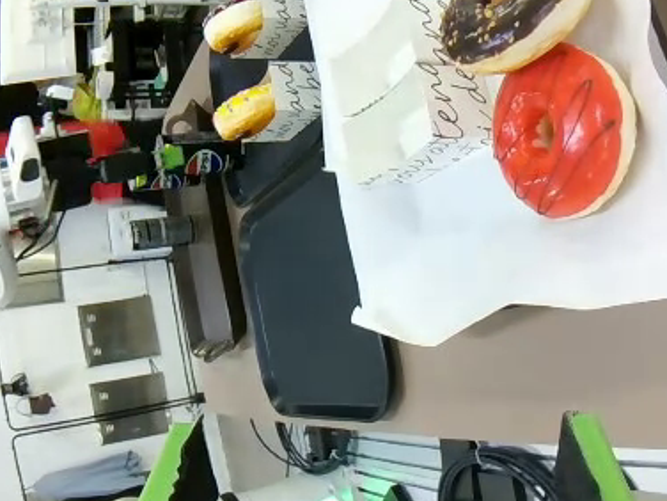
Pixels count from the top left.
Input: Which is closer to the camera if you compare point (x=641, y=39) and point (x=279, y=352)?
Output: point (x=641, y=39)
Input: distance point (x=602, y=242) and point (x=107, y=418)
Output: 168.4 in
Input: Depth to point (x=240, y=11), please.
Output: 24.0 in
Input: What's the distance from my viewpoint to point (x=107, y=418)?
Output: 160.9 in
